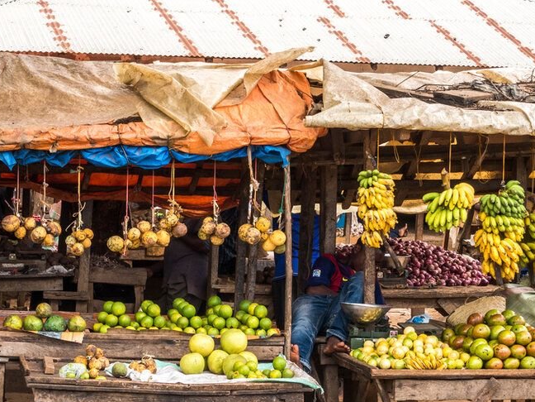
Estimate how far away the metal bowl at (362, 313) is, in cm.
700.8
